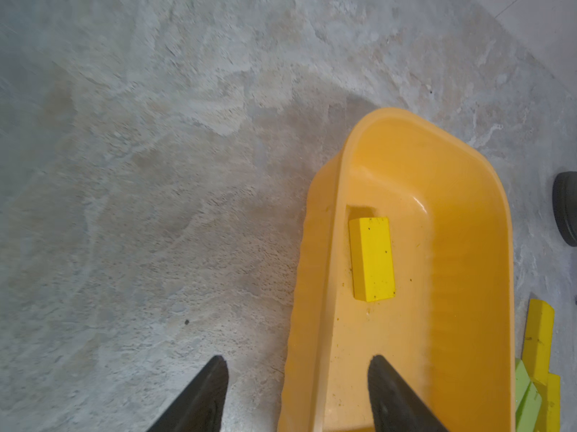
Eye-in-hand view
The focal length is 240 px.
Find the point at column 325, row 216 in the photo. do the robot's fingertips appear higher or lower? lower
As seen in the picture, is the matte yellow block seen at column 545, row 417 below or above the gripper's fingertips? below
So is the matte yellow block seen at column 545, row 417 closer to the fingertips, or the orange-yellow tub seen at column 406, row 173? orange-yellow tub
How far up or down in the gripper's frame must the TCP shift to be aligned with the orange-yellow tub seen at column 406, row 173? 31 mm up
